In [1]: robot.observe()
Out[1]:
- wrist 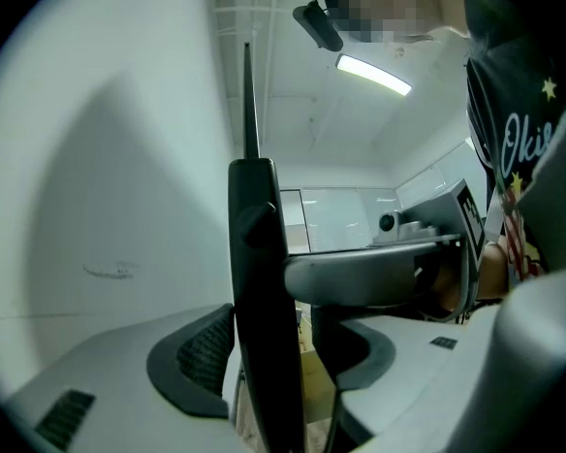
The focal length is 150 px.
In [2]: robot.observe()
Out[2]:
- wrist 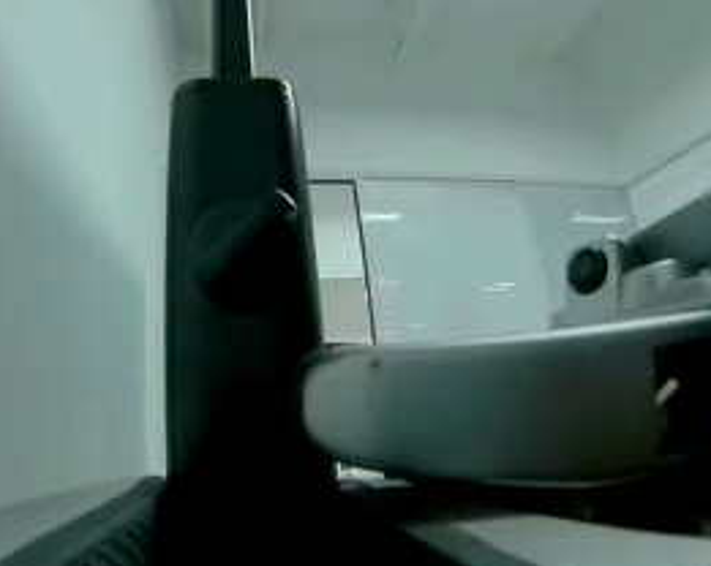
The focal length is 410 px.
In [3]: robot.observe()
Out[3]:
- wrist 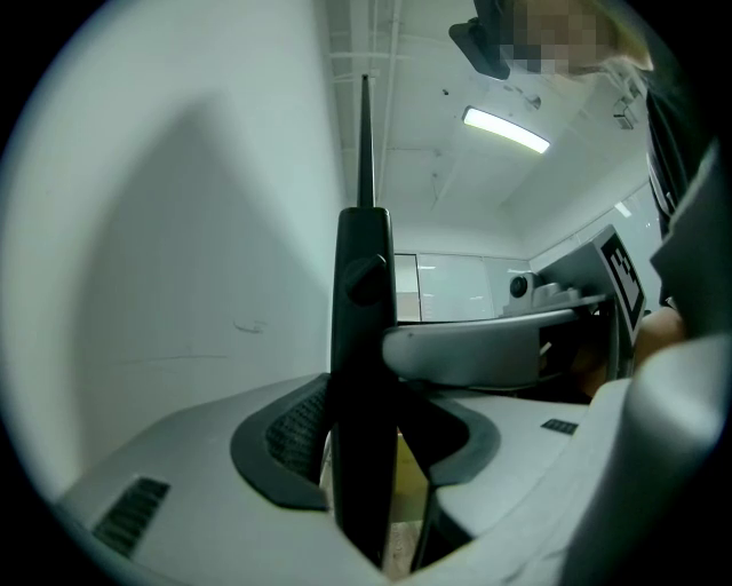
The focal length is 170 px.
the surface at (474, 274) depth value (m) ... 2.2
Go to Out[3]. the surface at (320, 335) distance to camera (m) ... 1.0
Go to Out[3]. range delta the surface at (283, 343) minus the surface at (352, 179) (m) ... -1.6
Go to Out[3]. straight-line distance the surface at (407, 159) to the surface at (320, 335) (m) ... 2.2
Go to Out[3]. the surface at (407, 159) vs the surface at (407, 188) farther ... surface at (407, 188)
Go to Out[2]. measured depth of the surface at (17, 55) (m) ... 0.4
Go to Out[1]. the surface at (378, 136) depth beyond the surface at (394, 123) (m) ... 0.4
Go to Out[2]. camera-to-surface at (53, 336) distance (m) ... 0.5
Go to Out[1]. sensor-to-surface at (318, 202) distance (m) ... 2.2
